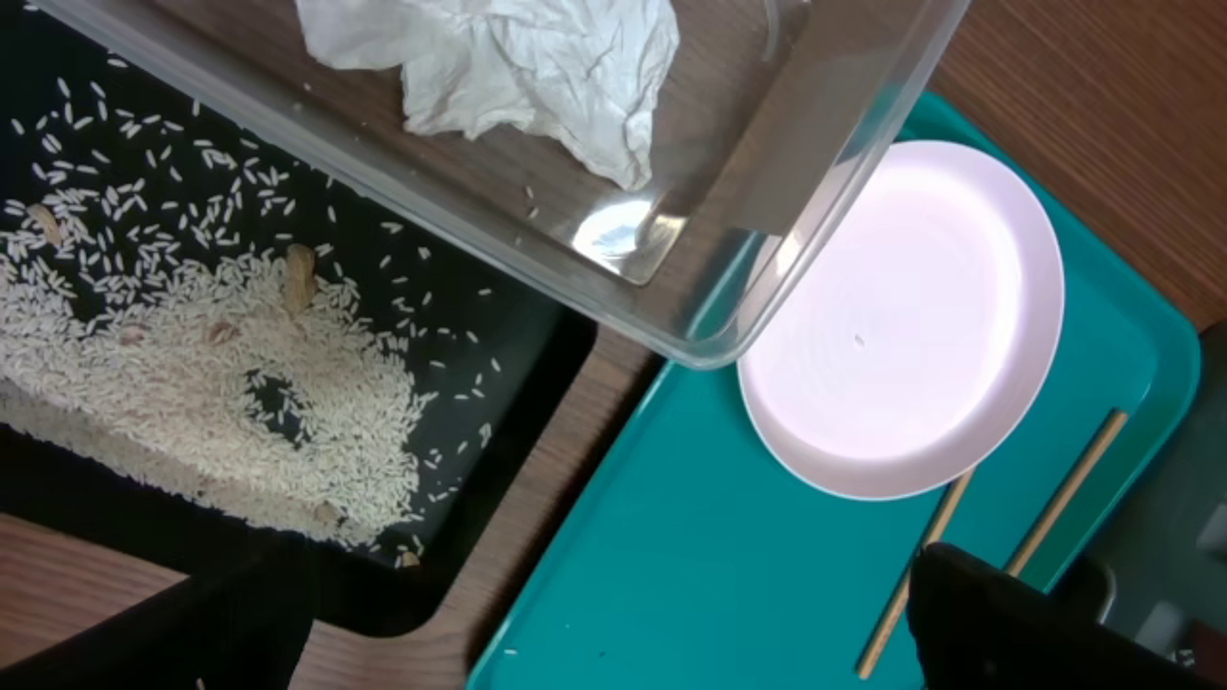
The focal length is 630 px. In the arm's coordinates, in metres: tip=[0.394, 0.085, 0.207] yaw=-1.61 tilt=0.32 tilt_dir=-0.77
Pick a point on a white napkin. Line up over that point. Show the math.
White napkin: pixel (547, 66)
Spot straight below the gripper: (517, 323)
Offset right in the image ≈ 0.014 m
Offset up in the image ≈ 0.113 m
Image right, in the arm's axes = (cos(yaw), sin(yaw)) = (cos(-1.61), sin(-1.61)) = (-0.039, -0.999)
Image up, in the arm's axes = (-sin(yaw), cos(yaw)) = (0.999, -0.039)
Move = offset right * image right + offset up * image up = 0.014 * (-0.039, -0.999) + 0.113 * (0.999, -0.039) = (0.112, -0.018) m
Target = tip + move = (0.394, 0.085) + (0.112, -0.018) = (0.506, 0.067) m
Distance to move = sqrt(0.112^2 + (-0.018)^2) = 0.113 m
Lined up to begin with (within 0.02 m)? 0.113 >= 0.02, so no
